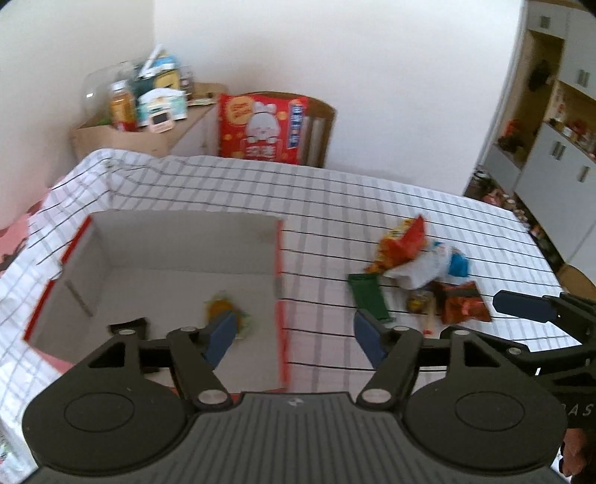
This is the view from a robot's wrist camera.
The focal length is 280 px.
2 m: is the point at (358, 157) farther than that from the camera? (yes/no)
no
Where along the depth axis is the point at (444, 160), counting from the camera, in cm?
121.2
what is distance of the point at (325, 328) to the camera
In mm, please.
357
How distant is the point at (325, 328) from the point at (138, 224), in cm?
29.0
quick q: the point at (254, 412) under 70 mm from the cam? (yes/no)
yes
